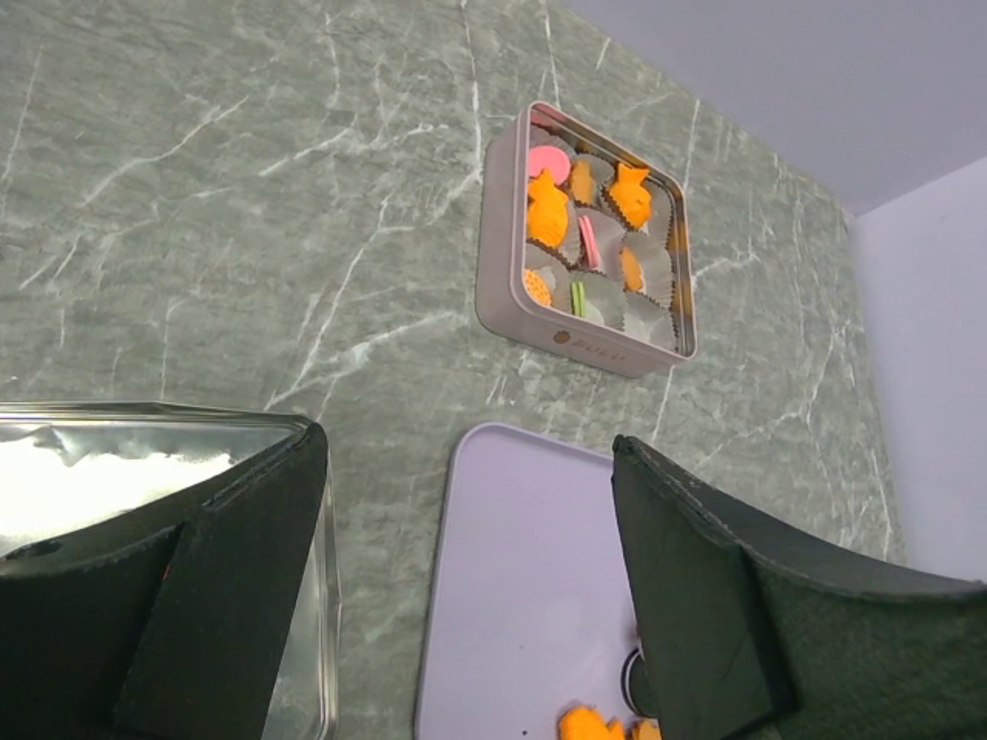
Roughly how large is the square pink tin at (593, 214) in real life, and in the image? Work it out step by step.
Real size ≈ 19.7 cm
Endpoints: (583, 361), (600, 135)
Apparent size = sqrt((600 - 583)^2 + (361 - 135)^2) = 227 px
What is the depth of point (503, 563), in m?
0.40
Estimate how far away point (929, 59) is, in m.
0.68
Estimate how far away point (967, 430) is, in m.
0.75
